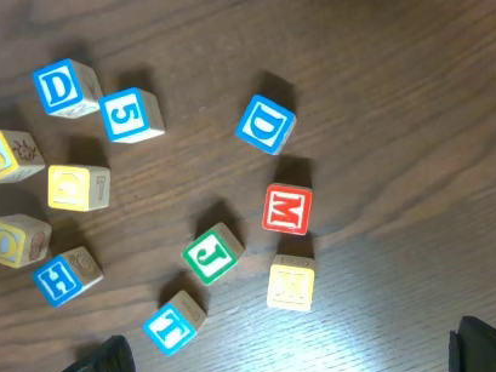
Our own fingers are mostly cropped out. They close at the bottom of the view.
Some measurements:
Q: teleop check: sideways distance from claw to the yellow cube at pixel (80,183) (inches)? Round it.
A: Left: 6 in
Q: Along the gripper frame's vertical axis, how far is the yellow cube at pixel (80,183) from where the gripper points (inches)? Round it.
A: Down: 1 in
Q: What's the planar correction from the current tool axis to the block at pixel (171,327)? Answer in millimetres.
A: Left: 81 mm, down: 120 mm
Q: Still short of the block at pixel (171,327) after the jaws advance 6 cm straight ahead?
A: Yes
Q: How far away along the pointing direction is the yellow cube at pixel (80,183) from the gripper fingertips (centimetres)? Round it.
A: ~19 cm
